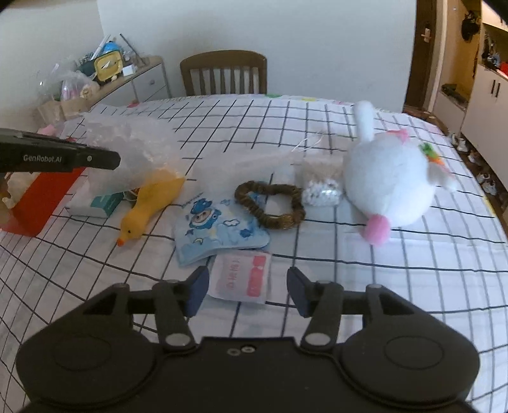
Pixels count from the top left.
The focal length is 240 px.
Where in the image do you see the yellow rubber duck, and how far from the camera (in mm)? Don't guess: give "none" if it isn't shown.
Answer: column 149, row 206, 252 mm
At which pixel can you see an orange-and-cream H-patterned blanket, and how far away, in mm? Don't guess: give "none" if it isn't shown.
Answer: none
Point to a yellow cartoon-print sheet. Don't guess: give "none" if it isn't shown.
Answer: none
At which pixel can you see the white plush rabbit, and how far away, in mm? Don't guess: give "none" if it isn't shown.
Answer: column 391, row 181, 186 mm
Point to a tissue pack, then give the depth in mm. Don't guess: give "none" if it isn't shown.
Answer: column 98, row 203, 257 mm
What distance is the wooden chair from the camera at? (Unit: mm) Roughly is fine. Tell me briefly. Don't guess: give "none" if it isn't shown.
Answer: Roughly 1010 mm.
